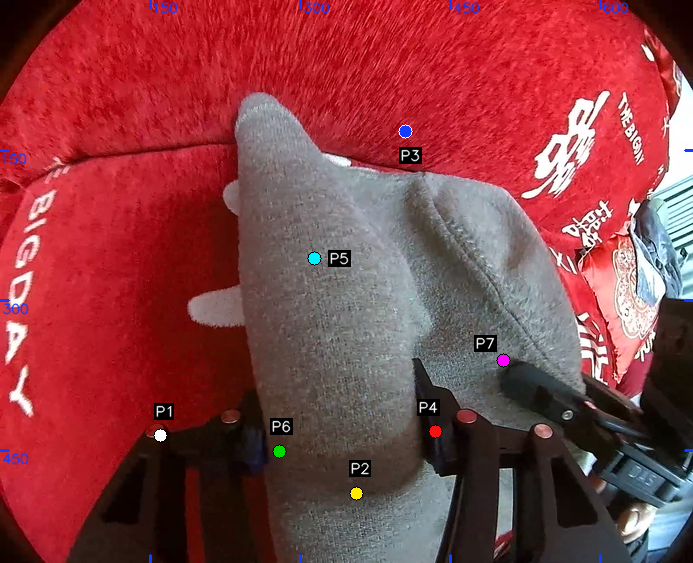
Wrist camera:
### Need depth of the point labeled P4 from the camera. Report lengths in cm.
It's 7.5 cm away.

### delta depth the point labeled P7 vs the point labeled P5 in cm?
The point labeled P7 is 3.9 cm farther back.

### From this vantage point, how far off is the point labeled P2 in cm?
Maybe 6.9 cm.

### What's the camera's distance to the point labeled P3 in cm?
It's 18.5 cm away.

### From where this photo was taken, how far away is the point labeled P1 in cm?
It's about 6.3 cm away.

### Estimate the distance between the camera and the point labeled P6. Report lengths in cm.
7.7 cm from the camera.

